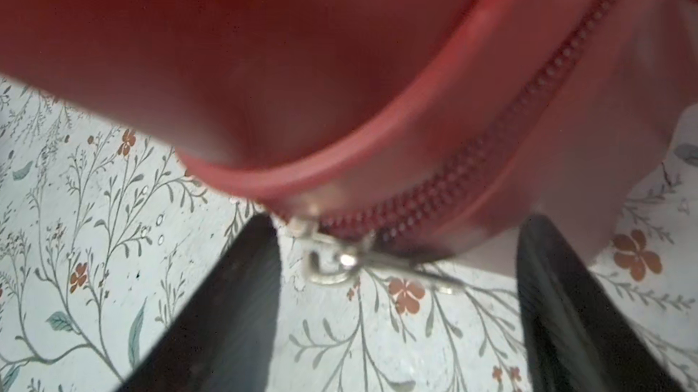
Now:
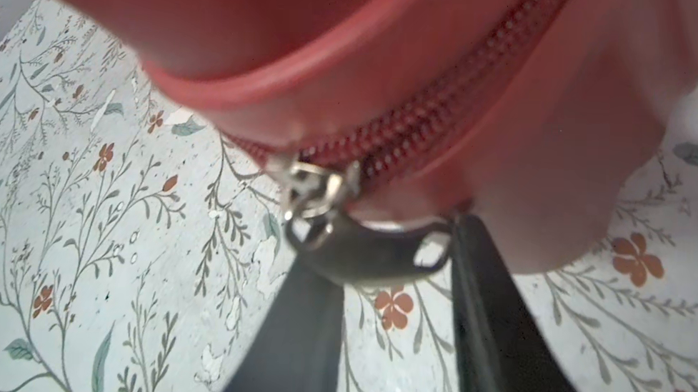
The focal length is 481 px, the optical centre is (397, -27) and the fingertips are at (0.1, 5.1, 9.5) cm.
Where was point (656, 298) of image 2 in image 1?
[655, 292]
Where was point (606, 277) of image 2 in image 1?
[607, 271]
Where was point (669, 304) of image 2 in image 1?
[667, 299]
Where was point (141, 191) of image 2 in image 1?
[164, 176]
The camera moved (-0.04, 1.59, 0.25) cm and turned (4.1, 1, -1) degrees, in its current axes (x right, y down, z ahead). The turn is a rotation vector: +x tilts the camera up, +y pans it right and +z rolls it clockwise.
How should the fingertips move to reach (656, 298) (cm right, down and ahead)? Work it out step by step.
In image 1: (655, 292)
Lens distortion: small
Corrected for the turn = (655, 292) rotated by (-4.1, -1, 1) degrees = (651, 345)
Shift in y = 345 − 298 = 47 px
Pixels from centre = 345 − (-27) = 372 px
Depth = (focal length × move down − pixels from centre × move ahead) ÷ shift = (481 × 1.59 − 372 × 0.25) ÷ 47 = (764.79 − 93) ÷ 47 = 671.79 ÷ 47 = 14.3 cm
Right of the camera ≈ 7.7 cm
Down from the camera ≈ 9.0 cm
Offset = (right, down, depth) − fingertips = (7.7, 9.0, 14.3) − (0.1, 5.1, 9.5) = (7.6, 3.9, 4.8) cm
Between the fingers? no
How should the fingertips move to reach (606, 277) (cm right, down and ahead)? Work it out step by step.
In image 1: (607, 271)
Lens distortion: small
Corrected for the turn = (607, 271) rotated by (-4.1, -1, 1) degrees = (601, 322)
Shift in y = 322 − 277 = 45 px
Pixels from centre = 322 − (-27) = 349 px
Depth = (focal length × move down − pixels from centre × move ahead) ÷ shift = (481 × 1.59 − 349 × 0.25) ÷ 45 = (764.79 − 87.25) ÷ 45 = 677.54 ÷ 45 = 15.1 cm
Right of the camera ≈ 6.6 cm
Down from the camera ≈ 8.9 cm
Offset = (right, down, depth) − fingertips = (6.6, 8.9, 15.1) − (0.1, 5.1, 9.5) = (6.5, 3.8, 5.6) cm
Between the fingers? no
